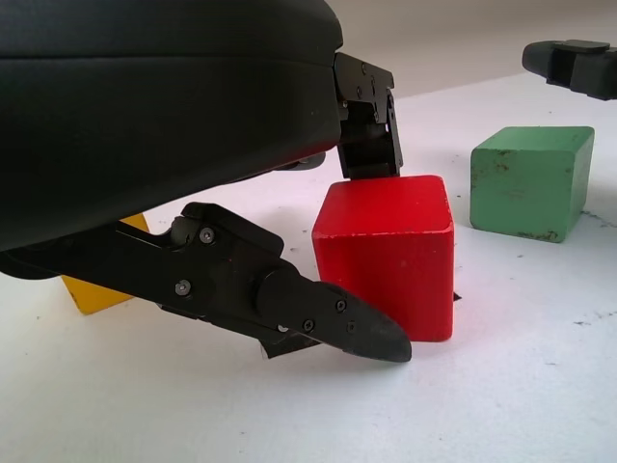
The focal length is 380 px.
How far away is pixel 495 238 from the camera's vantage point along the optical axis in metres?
0.186

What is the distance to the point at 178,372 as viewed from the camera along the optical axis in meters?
0.139

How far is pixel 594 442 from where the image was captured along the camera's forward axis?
0.320 ft

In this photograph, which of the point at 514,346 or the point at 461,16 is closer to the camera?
the point at 514,346

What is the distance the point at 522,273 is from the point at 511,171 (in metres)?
0.046

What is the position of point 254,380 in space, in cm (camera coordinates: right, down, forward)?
(-1.9, 5.4, 13.4)

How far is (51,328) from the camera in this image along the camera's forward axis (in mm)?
174

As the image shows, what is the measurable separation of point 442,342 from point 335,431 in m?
0.050

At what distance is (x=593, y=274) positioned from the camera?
156mm

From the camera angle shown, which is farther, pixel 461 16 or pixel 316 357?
pixel 461 16

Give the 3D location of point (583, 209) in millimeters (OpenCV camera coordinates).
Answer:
(143, -10, 194)

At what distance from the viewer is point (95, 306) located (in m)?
0.179

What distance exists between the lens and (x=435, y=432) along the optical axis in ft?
0.348

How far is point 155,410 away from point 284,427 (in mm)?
45

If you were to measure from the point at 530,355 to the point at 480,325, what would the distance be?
19 millimetres

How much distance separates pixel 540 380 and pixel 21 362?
7.67 inches

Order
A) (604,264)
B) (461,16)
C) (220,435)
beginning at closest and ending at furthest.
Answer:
(220,435) → (604,264) → (461,16)

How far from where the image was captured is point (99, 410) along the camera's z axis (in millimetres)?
128

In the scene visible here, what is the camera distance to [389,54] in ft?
1.922

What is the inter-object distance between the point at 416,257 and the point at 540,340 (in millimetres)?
58

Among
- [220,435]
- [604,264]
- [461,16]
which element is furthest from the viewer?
[461,16]

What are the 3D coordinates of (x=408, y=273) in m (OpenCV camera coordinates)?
(0.032, 0.014, 0.122)

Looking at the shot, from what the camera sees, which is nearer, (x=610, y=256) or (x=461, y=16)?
(x=610, y=256)
